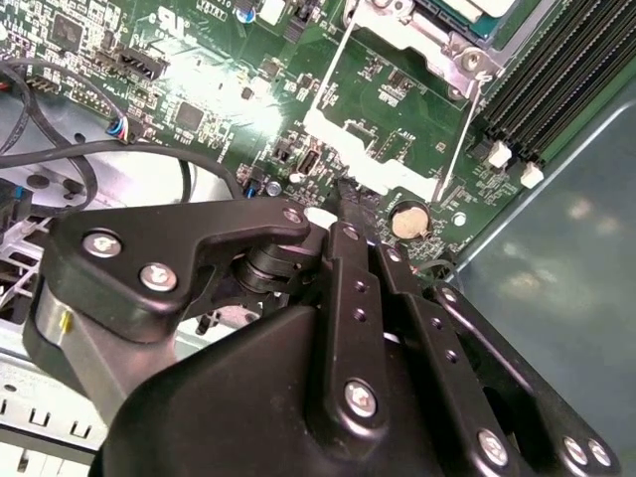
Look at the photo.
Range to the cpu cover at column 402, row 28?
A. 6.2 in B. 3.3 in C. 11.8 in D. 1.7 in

A. 6.2 in

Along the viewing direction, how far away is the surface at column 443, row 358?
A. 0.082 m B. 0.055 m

A. 0.082 m

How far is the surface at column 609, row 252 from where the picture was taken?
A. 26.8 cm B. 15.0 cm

B. 15.0 cm

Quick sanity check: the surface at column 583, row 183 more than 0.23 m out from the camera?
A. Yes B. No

B. No

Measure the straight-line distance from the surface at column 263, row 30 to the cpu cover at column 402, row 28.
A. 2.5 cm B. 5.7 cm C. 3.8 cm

B. 5.7 cm

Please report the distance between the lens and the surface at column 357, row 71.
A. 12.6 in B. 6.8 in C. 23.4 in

B. 6.8 in

